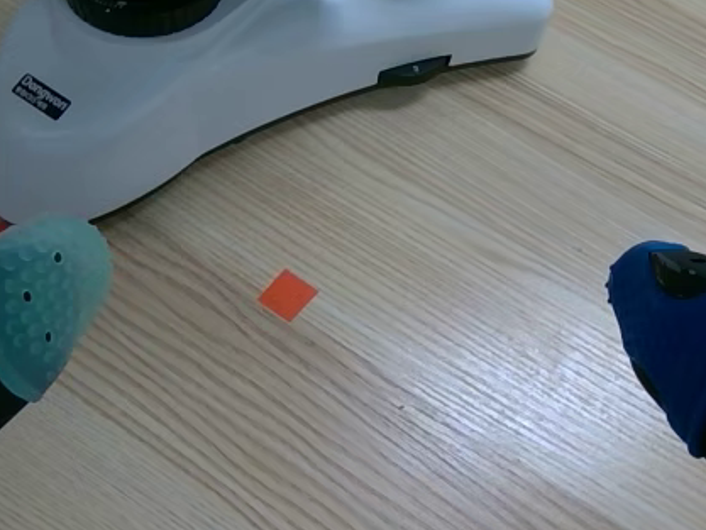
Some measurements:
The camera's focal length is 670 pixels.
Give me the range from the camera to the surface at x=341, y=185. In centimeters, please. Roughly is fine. 33 cm
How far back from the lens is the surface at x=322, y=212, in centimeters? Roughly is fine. 32 cm
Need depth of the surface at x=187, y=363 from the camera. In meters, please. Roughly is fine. 0.28 m
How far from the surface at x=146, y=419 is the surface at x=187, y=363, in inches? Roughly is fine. 1 in
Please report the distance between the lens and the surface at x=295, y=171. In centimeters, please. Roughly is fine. 33 cm
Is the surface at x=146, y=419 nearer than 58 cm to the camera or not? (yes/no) yes
